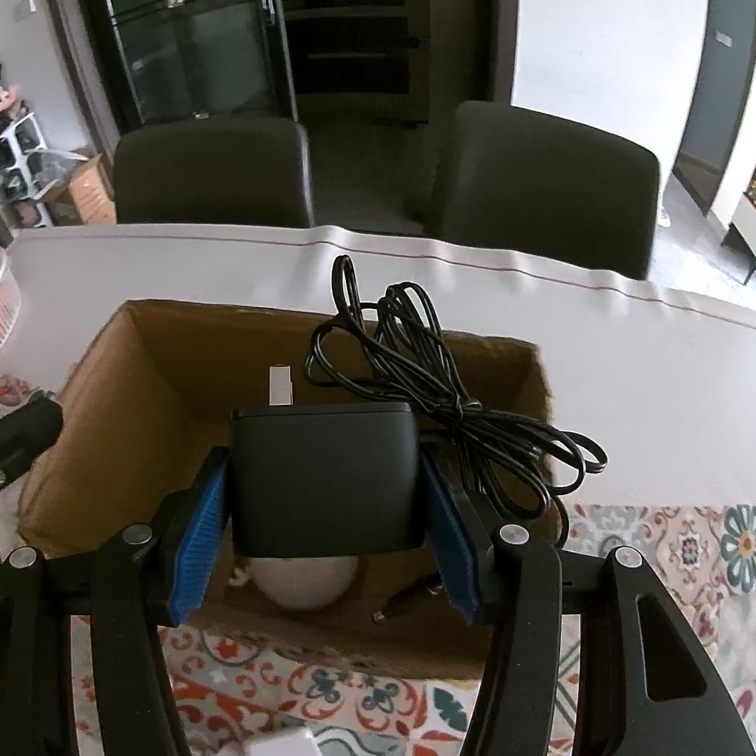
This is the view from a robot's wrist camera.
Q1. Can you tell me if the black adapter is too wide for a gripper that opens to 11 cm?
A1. No

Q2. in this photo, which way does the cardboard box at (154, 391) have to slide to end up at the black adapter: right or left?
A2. right

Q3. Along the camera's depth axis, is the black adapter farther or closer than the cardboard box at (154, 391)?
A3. closer

